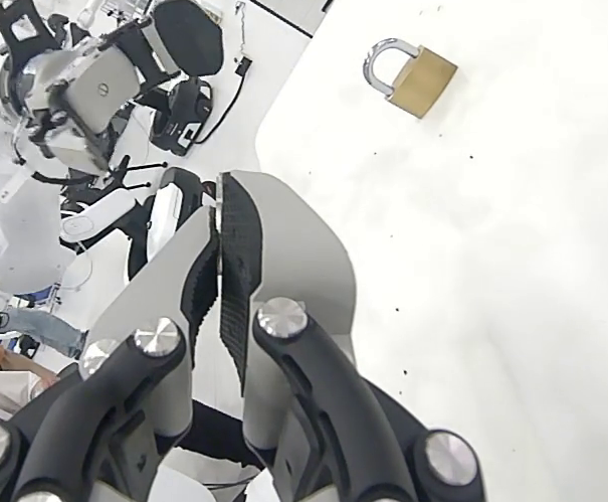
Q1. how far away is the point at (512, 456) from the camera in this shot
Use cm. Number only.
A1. 23.7

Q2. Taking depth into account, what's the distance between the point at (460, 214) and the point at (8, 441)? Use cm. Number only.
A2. 28.4

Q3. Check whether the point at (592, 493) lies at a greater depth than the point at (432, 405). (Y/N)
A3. N

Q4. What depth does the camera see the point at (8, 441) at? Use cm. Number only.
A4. 6.6

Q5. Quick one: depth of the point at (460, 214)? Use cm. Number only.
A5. 31.1

